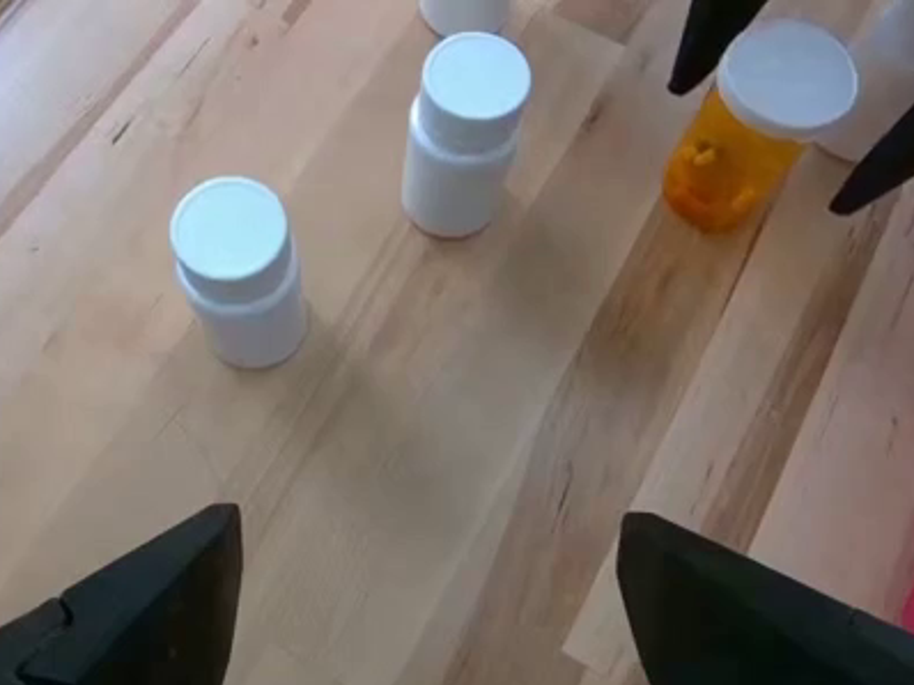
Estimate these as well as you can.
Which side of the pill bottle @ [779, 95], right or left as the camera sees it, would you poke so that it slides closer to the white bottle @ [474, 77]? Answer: right
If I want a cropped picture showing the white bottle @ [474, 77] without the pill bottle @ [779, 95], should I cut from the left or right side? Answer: right
